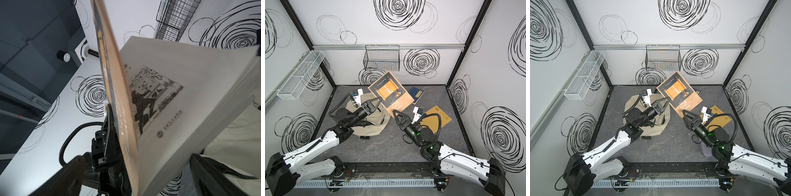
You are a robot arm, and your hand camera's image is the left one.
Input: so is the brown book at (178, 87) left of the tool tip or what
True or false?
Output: false
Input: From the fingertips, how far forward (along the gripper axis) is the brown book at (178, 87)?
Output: about 2.3cm
